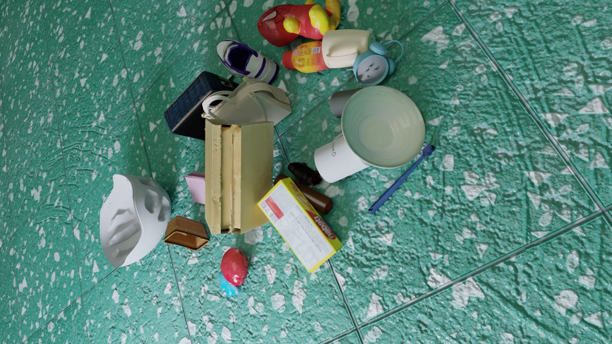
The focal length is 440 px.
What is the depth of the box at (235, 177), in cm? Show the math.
Endpoints: (238, 124), (238, 233)
Real size ≈ 25.2 cm
Apparent size = 233 - 124 = 109 px
Distance = focal length × real size / apparent size = 440 × 25.2 / 109 = 101.7 cm
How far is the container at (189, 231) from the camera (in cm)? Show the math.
Endpoints: (166, 228), (209, 239)
Real size ≈ 12.2 cm
Apparent size = √((209 - 166)² + (239 - 228)²) = 44 px
Distance = focal length × real size / apparent size = 440 × 12.2 / 44 = 122.0 cm
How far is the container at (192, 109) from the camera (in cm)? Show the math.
Endpoints: (215, 74), (178, 134)
Real size ≈ 19.6 cm
Apparent size = √((215 - 178)² + (134 - 74)²) = 70 px
Distance = focal length × real size / apparent size = 440 × 19.6 / 70 = 123.2 cm
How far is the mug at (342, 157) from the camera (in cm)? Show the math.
Endpoints: (319, 173), (352, 151)
Real size ≈ 8.9 cm
Apparent size = √((352 - 319)² + (173 - 151)²) = 40 px
Distance = focal length × real size / apparent size = 440 × 8.9 / 40 = 97.9 cm
